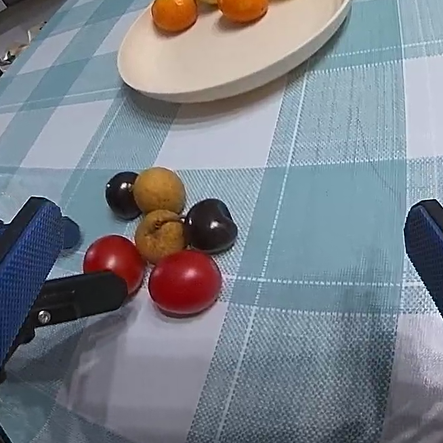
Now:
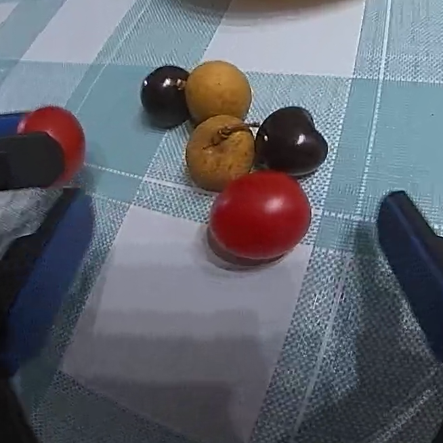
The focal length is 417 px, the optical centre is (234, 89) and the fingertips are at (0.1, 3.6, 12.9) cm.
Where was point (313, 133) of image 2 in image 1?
[223, 219]
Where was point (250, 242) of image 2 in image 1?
[176, 301]
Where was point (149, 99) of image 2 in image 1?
[111, 199]
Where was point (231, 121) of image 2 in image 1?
[164, 215]
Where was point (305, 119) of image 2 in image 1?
[217, 209]
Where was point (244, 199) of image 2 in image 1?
[169, 271]
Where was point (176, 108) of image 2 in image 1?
[131, 205]
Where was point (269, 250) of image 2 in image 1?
[188, 306]
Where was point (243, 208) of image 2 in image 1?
[169, 277]
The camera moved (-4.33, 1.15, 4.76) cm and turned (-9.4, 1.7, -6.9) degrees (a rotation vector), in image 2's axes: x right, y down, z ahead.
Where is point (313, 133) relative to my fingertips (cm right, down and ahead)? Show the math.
Same point in image 1: (223, 219)
Lens distortion: small
With the camera's turn undone = (223, 219) rotated by (9.4, -1.7, 6.9) degrees = (200, 144)
Disparity in x = 200 − 313 = -113 px
Pixels from centre = 200 − 234 = -34 px
Depth = (focal length × move right − pixels from centre × move ahead) / disparity = (417 × (-4.33) − (-34) × 4.76) / (-113) = (-1805.61 − (-161.84)) / (-113) = -1643.77 / (-113) = 14.5 cm
Right of the camera = (x − centre x) × depth / focal length = (313 − 234) × 14.5 / 417 = 2.7 cm
Down from the camera = (y − centre y) × depth / focal length = (133 − 89) × 14.5 / 417 = 1.5 cm
Offset = (right, down, depth) − fingertips = (2.7, 1.5, 14.5) − (0.1, 3.6, 12.9) = (2.6, -2.1, 1.6) cm
Would closing now pinch that exact spot? no
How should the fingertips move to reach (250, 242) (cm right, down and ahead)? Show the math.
Same point in image 1: (176, 301)
Lens distortion: too large to triangulate
Estimated depth ≈ 11.7 cm
Right of the camera ≈ 0.5 cm
Down from the camera ≈ 4.5 cm
Offset = (right, down, depth) − fingertips = (0.5, 4.5, 11.7) − (0.1, 3.6, 12.9) = (0.4, 0.9, -1.2) cm
Would closing now pinch that exact spot? yes
